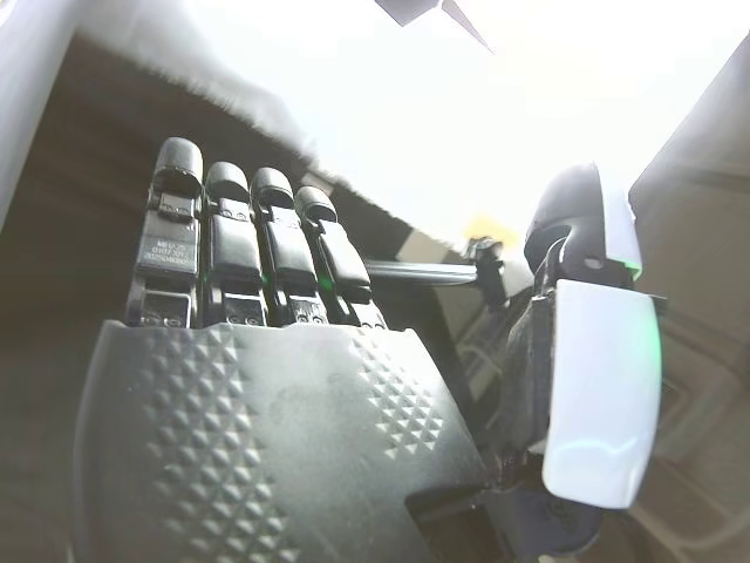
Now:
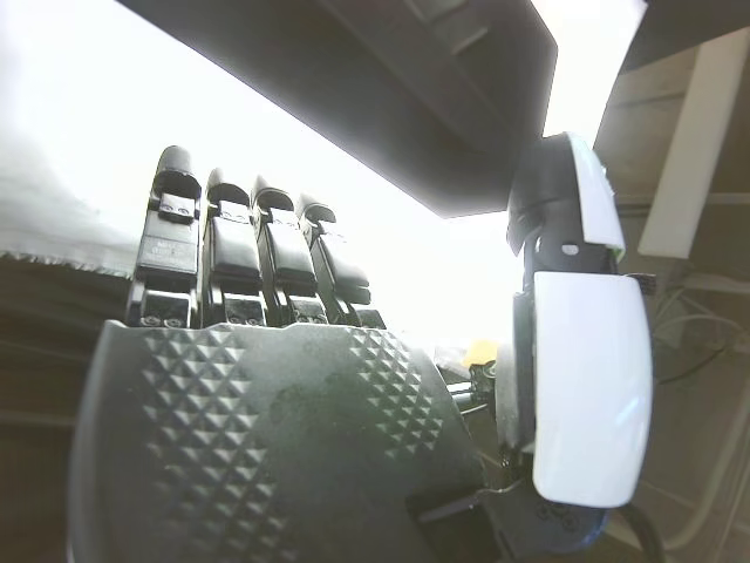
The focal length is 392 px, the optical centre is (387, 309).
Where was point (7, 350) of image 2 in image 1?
[142, 157]
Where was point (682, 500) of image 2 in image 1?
[718, 509]
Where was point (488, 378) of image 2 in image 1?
[479, 249]
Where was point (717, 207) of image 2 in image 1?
out of view
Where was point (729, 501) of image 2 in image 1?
out of view
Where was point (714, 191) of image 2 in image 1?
out of view
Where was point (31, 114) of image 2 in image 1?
out of view
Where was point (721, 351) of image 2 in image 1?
out of view
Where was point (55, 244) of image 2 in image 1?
[179, 66]
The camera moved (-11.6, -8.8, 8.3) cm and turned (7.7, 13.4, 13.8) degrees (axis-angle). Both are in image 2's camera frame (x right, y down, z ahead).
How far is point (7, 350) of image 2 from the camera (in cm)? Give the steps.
In image 1: (142, 157)
Lens distortion: too large to triangulate
Depth ≈ 38.9 cm
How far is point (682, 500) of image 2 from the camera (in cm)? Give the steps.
In image 1: (718, 509)
Lens distortion: too large to triangulate
Depth ≈ 157.6 cm
